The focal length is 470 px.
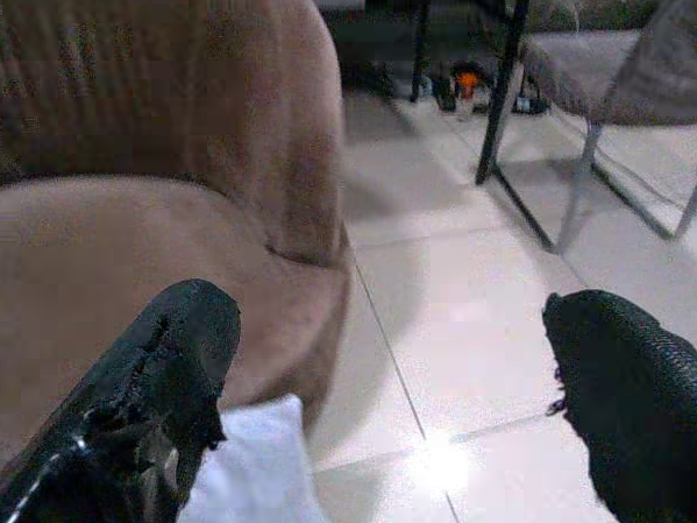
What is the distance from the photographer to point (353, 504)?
78.6cm

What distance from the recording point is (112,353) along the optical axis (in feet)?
0.281

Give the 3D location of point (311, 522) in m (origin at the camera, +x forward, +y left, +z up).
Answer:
(0.553, 0.044, -0.304)

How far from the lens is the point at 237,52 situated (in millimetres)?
644

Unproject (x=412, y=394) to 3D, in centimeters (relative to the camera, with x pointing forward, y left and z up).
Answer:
(93.5, -12.5, -26.3)

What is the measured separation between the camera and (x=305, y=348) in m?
0.608

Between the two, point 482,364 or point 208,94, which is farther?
point 482,364

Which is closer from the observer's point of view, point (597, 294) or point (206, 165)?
point (597, 294)

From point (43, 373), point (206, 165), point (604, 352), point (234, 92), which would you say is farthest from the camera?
point (206, 165)

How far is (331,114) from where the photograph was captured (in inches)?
23.17

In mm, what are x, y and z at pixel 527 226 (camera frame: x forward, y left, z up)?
(1332, -504, 97)

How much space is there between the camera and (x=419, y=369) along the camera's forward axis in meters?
0.978

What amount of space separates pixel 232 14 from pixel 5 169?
47.2 centimetres

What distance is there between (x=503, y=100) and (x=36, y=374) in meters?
1.216

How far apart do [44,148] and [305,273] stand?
1.628 feet

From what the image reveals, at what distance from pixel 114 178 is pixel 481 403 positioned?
2.590 ft

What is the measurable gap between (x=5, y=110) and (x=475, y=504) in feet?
3.236

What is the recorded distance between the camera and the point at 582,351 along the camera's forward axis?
87mm

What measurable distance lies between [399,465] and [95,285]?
0.575 meters

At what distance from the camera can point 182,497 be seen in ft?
0.236

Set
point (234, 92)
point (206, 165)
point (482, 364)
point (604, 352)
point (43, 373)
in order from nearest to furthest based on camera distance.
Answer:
point (604, 352) → point (43, 373) → point (234, 92) → point (206, 165) → point (482, 364)

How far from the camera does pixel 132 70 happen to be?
2.407 feet

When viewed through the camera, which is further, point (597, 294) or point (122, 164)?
point (122, 164)
